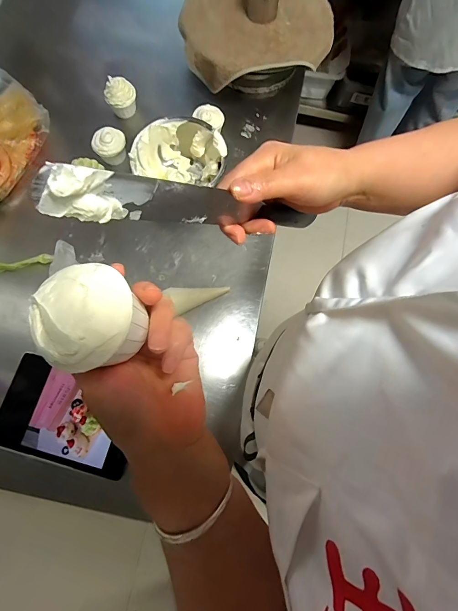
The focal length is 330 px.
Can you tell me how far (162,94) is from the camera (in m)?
1.44

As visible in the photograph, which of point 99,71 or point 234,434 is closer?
point 234,434

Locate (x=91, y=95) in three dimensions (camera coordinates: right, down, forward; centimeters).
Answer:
(-58.4, -89.5, 141.1)

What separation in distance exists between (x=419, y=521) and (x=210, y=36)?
86.1cm

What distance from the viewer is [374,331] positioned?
22.0 centimetres

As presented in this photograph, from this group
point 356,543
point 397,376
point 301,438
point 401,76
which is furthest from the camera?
point 401,76

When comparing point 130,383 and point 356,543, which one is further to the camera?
point 130,383

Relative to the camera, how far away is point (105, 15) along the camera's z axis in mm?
1201

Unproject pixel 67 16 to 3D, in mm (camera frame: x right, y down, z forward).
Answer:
(-580, -1034, 1187)

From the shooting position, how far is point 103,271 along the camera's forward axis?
0.19 meters

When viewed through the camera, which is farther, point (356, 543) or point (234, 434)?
point (234, 434)

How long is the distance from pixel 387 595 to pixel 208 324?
500 millimetres

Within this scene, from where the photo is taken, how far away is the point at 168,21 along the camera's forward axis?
47.43 inches

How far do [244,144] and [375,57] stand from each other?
1175 millimetres

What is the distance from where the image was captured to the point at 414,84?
1.05 metres

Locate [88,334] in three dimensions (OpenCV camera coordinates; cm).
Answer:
(-7.4, 1.5, 17.5)

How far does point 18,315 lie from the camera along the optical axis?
99.9 cm

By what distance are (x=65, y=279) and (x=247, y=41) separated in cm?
74.9

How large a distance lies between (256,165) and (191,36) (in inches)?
24.46

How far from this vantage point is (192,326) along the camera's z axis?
2.036 feet

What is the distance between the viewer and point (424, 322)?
0.644 ft

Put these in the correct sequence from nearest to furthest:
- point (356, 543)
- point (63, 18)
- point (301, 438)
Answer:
point (356, 543) → point (301, 438) → point (63, 18)

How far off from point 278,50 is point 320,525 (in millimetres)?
807
